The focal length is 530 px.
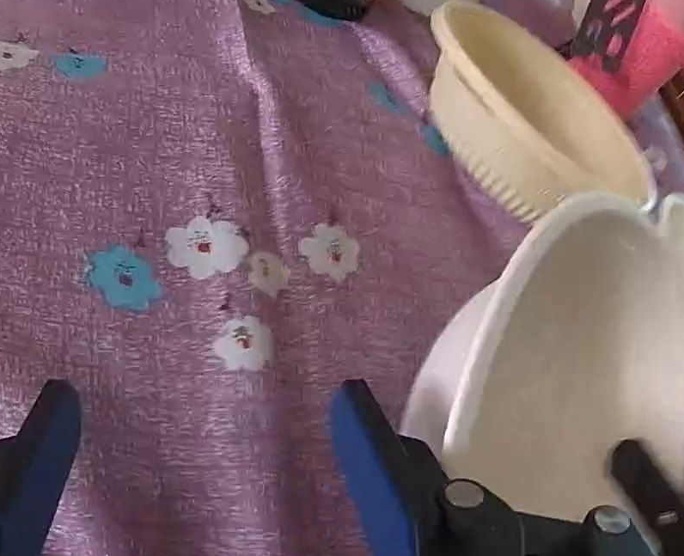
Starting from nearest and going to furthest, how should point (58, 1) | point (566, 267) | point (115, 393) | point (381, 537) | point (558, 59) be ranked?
point (381, 537)
point (115, 393)
point (566, 267)
point (58, 1)
point (558, 59)

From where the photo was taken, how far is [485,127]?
211 millimetres

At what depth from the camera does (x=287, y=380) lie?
0.17 m

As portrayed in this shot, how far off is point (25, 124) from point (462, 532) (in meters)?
0.18

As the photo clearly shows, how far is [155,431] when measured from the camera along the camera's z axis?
143 millimetres

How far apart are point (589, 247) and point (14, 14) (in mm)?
249

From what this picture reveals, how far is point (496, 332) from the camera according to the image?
0.377 feet

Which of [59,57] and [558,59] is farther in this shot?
[558,59]

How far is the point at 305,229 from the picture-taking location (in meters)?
0.20

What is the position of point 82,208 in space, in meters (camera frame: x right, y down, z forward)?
(-0.085, -0.023, 0.159)

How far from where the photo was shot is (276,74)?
0.737 ft

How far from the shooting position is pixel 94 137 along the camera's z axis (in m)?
0.17

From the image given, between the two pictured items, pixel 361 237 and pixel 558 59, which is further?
pixel 558 59

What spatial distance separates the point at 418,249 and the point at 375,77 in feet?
0.32

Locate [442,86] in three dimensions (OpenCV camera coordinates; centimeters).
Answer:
(5.1, -8.7, 23.4)

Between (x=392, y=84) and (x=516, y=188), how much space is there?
0.09 meters

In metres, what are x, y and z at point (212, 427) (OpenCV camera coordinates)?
(-0.037, 0.045, 0.150)

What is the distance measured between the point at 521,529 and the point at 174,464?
0.10 meters

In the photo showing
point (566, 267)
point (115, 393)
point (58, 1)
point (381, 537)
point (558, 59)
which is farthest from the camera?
point (558, 59)

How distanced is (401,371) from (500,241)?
3.74 inches

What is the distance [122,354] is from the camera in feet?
0.48

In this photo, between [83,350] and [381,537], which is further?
[83,350]

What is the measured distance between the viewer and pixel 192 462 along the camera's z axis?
0.14m
